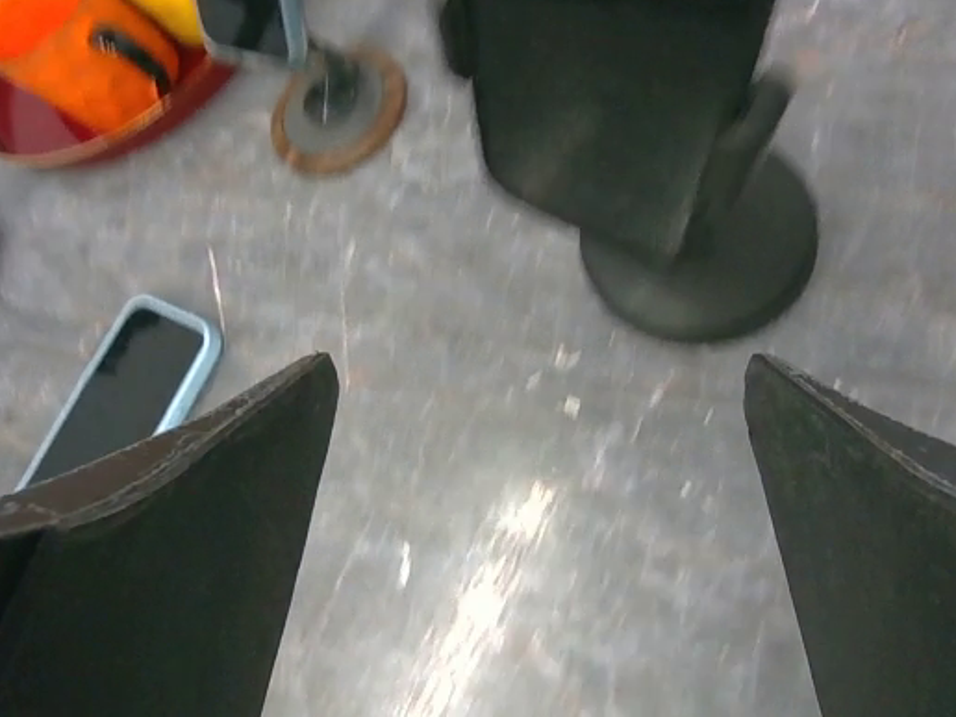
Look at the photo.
How far must the jaws travel forward to reach the level of the small black clamp stand at (339, 110)? Roughly is fine. Answer: 0.28 m
Along the gripper's pointing direction, would the phone at (147, 375) lie beyond a 0.058 m advance? Answer: Yes
How big is the sideways gap from the hand to the small black clamp stand at (339, 110), and which way? Roughly is fine. Answer: Left 0.12 m
teleop check: sideways distance from claw to the phone at (147, 375)? Roughly is fine. Answer: Left 0.22 m
